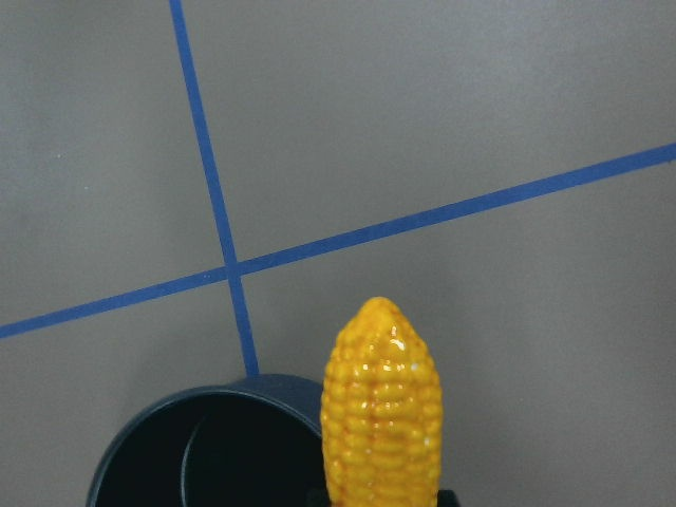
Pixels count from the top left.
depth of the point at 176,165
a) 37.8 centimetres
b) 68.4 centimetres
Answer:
a)
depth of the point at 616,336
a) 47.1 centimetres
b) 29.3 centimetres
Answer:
b)
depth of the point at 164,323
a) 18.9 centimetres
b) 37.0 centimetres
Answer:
b)
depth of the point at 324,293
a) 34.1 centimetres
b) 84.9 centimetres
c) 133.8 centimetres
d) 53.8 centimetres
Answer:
a)
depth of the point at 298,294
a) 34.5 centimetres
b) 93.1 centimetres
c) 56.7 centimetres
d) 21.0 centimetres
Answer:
a)
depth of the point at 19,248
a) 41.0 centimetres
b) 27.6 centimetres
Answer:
a)
